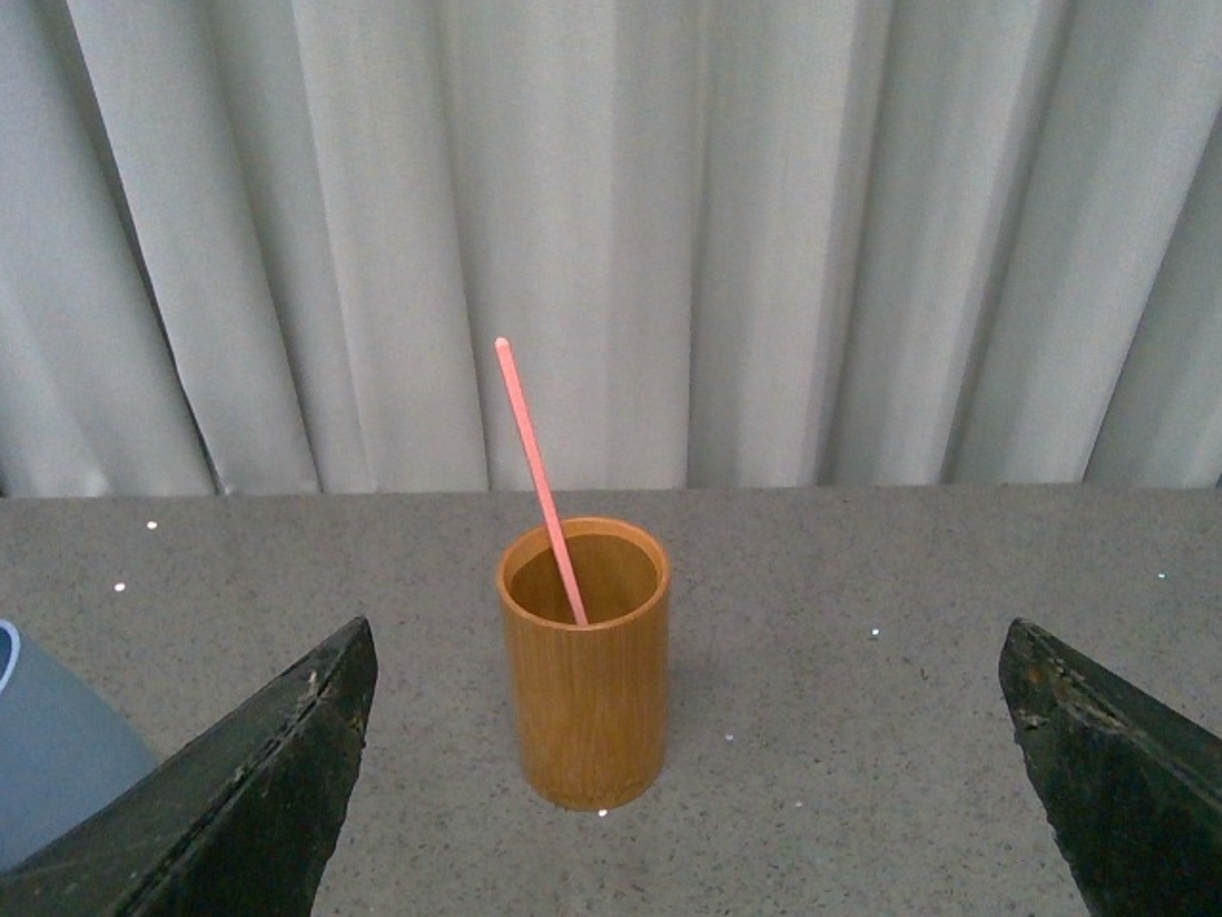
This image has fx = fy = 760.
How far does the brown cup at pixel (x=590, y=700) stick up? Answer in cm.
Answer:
13
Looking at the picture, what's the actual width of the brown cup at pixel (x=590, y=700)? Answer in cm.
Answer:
7
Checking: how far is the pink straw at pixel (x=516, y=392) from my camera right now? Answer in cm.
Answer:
37
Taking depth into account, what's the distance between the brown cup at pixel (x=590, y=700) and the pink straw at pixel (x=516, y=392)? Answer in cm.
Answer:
15
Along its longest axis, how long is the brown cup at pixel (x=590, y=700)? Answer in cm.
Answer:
15
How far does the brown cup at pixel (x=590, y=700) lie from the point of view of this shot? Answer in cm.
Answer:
34
